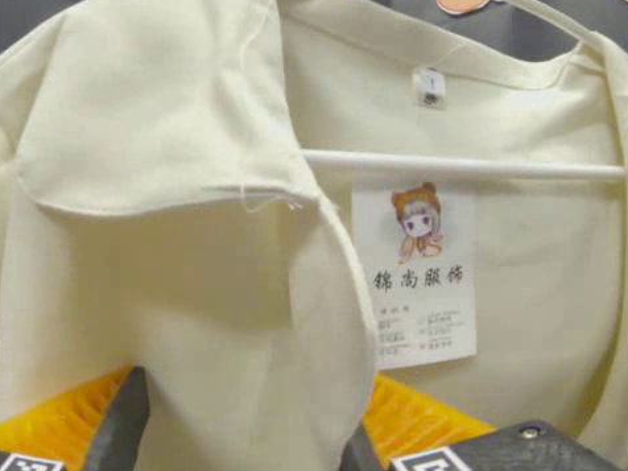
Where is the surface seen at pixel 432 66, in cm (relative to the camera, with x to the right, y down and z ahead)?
(5.7, -8.3, 17.3)

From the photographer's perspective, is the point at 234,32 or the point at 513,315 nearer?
the point at 234,32

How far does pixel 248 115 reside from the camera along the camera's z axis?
97 millimetres

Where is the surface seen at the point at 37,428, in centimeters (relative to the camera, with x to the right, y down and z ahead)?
(-6.4, 6.1, 8.1)

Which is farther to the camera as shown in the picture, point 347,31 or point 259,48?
point 347,31

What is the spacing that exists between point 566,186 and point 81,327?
8.15 inches

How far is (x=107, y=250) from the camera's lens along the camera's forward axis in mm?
108

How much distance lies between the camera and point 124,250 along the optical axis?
112mm

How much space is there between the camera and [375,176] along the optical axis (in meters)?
0.156

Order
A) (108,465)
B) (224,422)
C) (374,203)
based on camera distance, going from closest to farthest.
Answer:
1. (108,465)
2. (224,422)
3. (374,203)

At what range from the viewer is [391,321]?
6.24 inches

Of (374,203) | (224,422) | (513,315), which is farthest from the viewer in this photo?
(513,315)

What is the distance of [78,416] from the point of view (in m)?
0.092

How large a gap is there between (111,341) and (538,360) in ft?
0.618

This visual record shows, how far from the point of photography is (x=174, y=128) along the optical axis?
0.099 m

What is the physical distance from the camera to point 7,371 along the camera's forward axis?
0.097 meters

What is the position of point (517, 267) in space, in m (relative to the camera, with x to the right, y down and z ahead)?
(0.094, 0.020, 0.179)

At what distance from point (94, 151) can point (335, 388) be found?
0.096 metres

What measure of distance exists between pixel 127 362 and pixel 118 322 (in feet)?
0.052

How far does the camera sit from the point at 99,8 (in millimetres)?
114

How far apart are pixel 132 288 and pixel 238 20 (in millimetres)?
98

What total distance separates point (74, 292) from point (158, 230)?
32 mm

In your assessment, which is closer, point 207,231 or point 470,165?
point 207,231
